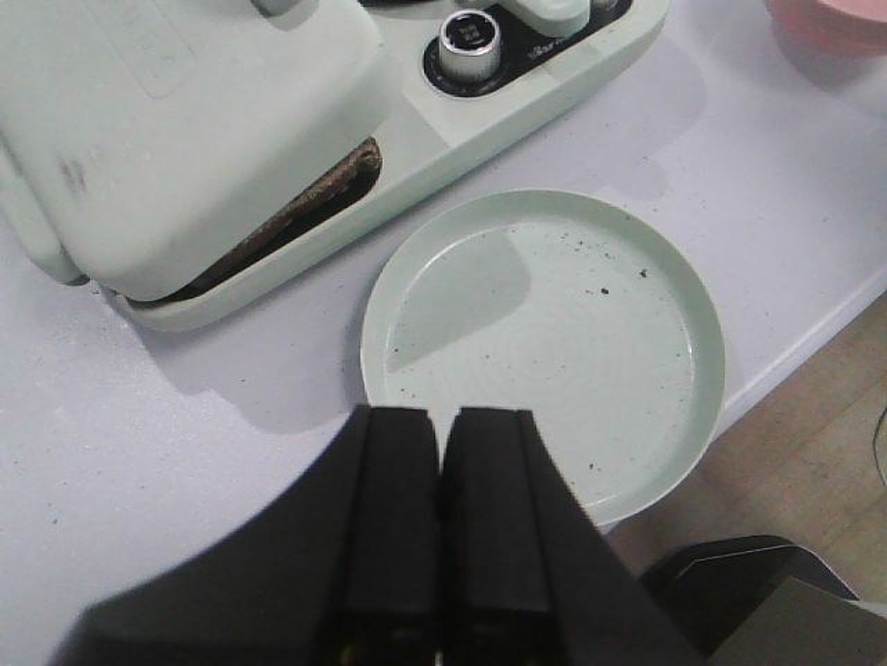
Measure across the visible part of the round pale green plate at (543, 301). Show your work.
True size ≈ 18.4 cm
Edges: (395, 252), (714, 422)
Size in pixels = √((714 − 395)² + (422 − 252)²) = 361 px
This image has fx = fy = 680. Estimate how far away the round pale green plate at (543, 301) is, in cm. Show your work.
Depth = focal length × true size ÷ size in pixels = 680 × 18.4 ÷ 361 = 34.7 cm
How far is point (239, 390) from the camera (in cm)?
36.6
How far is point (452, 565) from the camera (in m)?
0.08
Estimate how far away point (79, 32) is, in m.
0.32
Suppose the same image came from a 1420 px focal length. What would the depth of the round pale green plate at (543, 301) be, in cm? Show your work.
Depth = focal length × true size ÷ size in pixels = 1420 × 18.4 ÷ 361 = 72.4 cm
